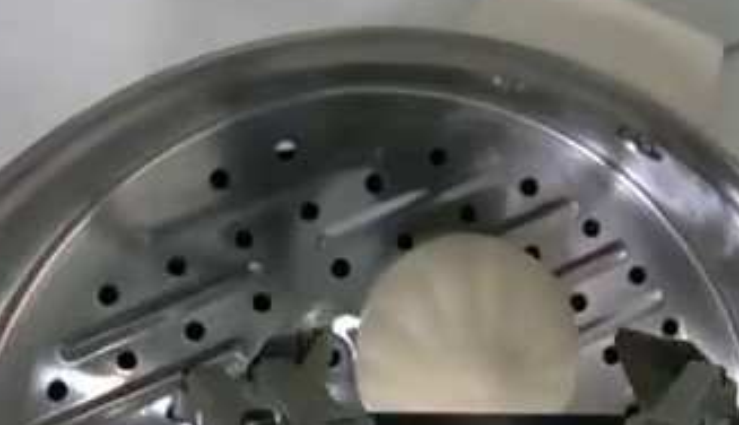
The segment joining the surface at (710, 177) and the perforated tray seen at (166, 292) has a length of 18.2 centimeters.
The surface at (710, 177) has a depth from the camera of 19.6 centimeters.
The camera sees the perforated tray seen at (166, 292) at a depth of 26.5 centimeters.
